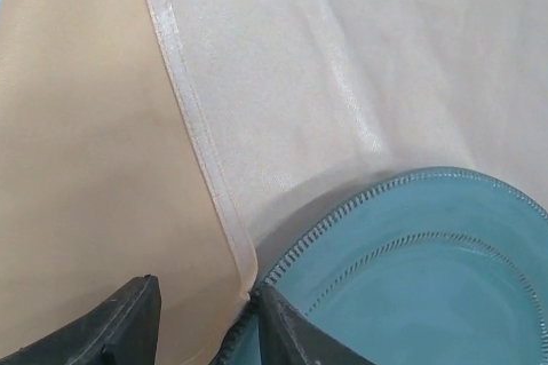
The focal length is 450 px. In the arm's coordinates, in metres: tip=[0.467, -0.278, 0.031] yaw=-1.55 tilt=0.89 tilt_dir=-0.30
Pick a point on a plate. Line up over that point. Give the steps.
Plate: at (441, 274)
Spot straight below the gripper: (195, 283)
Error right in the image ≈ 0.111 m
Error up in the image ≈ 0.000 m
Image right, in the arm's axes = (cos(yaw), sin(yaw)) = (cos(-1.55), sin(-1.55)) = (0.021, -1.000)
Image up, in the arm's axes = (-sin(yaw), cos(yaw)) = (1.000, 0.021)
Move = error right × image right + error up × image up = 0.111 × (0.021, -1.000) + 0.000 × (1.000, 0.021) = (0.002, -0.111) m
Goal = tip + move = (0.467, -0.278) + (0.002, -0.111) = (0.469, -0.389) m
Distance to move = √(0.002² + (-0.111)²) = 0.111 m
Lined up to begin with (within 0.02 m)? 0.111 ≥ 0.02, so no
